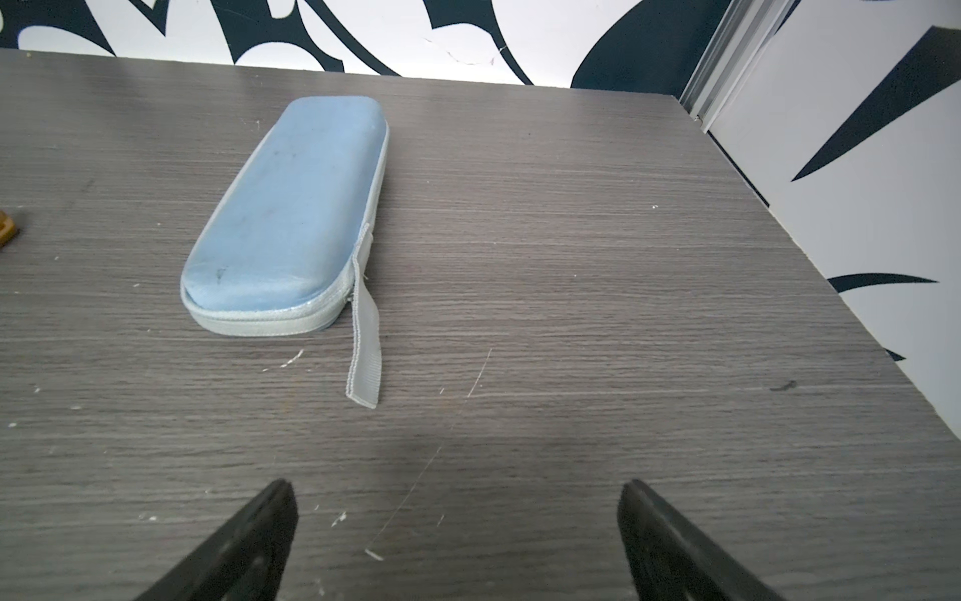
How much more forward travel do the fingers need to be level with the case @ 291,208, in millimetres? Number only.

110

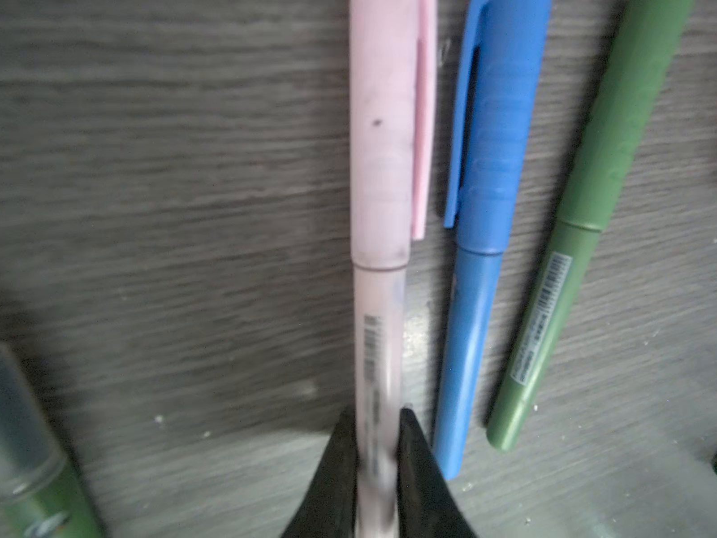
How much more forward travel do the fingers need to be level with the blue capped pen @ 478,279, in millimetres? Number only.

7

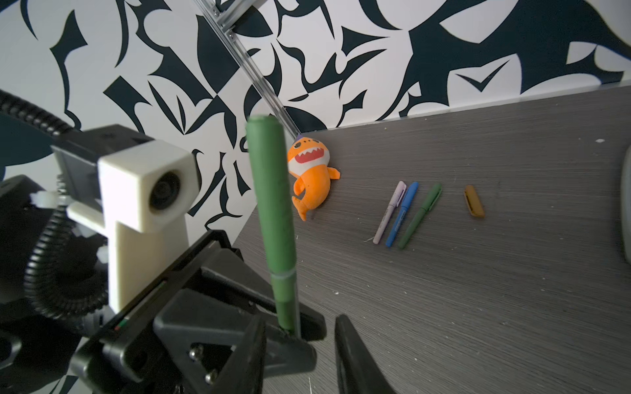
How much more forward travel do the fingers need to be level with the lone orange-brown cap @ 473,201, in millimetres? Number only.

257

